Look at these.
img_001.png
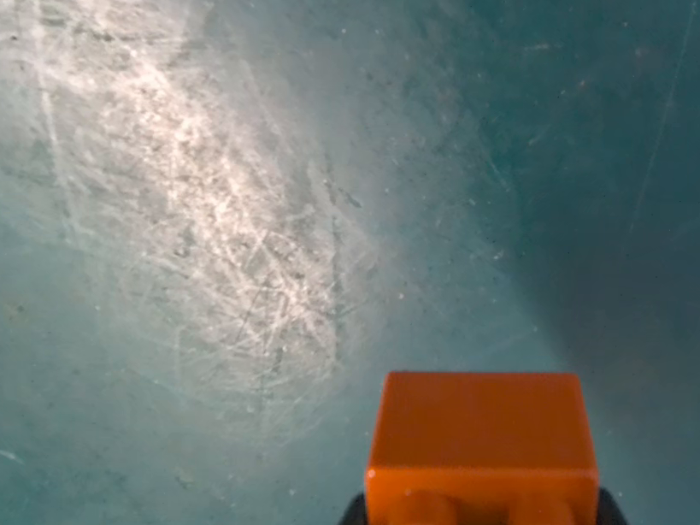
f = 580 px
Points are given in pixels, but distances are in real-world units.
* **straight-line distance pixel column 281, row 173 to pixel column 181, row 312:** 0.044 m.
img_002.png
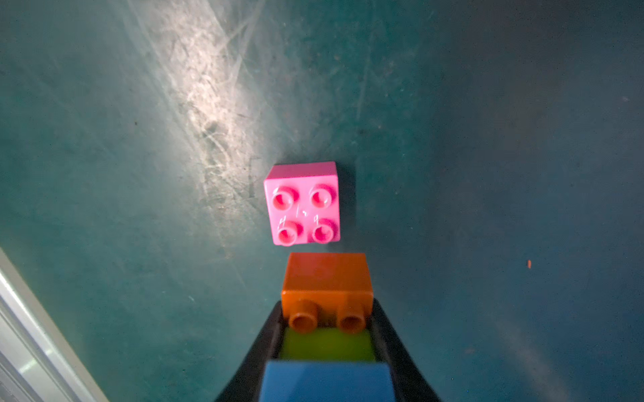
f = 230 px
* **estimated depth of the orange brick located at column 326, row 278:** 0.081 m.
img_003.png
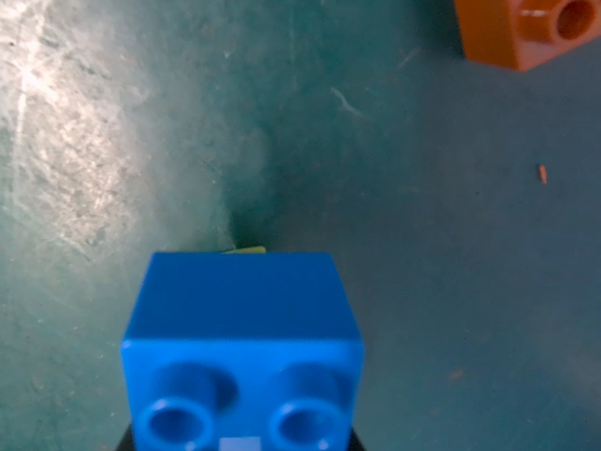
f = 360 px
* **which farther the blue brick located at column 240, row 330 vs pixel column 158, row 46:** Pixel column 158, row 46.
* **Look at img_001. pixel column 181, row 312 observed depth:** 0.159 m.
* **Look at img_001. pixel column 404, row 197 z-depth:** 0.141 m.
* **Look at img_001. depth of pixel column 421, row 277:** 0.148 m.
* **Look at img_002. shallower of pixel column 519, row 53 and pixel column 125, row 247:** Pixel column 519, row 53.
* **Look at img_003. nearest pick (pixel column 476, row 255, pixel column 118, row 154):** Pixel column 118, row 154.
